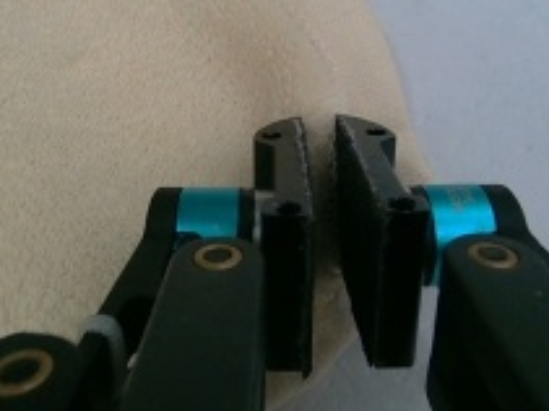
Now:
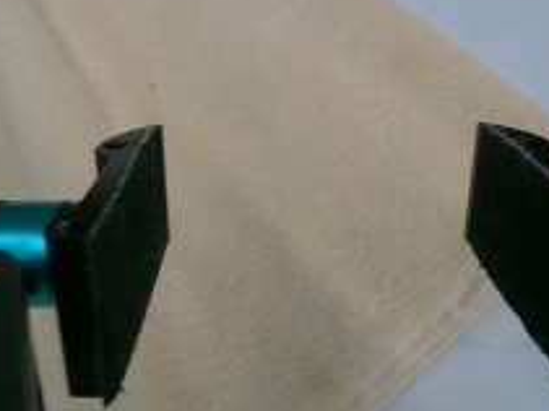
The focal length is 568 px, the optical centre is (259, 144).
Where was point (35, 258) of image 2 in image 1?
on the gripper
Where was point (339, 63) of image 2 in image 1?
out of view
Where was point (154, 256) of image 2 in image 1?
on the gripper
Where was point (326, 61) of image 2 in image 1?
out of view
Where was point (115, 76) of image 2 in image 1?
out of view
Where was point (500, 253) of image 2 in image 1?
on the gripper
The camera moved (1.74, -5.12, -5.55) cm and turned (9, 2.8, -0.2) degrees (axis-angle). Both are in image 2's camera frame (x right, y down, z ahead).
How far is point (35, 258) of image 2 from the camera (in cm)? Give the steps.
Match in image 1: it moves with the camera, so can't triangulate
Depth ≈ 7.4 cm
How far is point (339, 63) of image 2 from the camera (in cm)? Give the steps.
Match in image 1: out of view, so can't triangulate
Depth ≈ 23.7 cm
